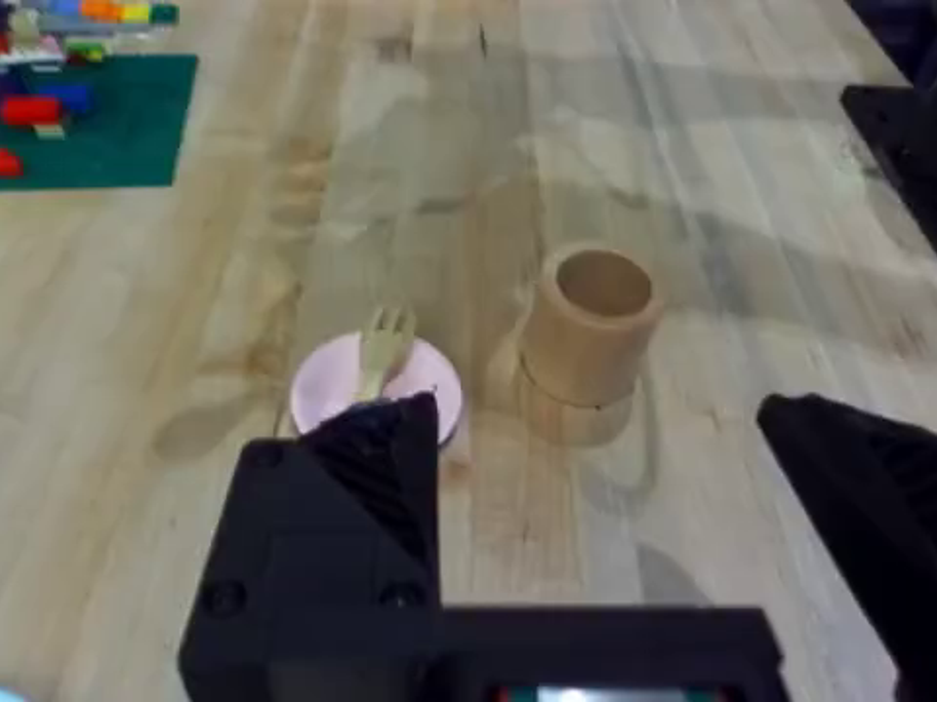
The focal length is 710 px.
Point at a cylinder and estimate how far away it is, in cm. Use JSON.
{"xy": [598, 291], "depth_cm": 35.2}
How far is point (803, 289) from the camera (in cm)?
41.2
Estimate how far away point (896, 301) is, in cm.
41.0
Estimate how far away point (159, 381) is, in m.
0.346
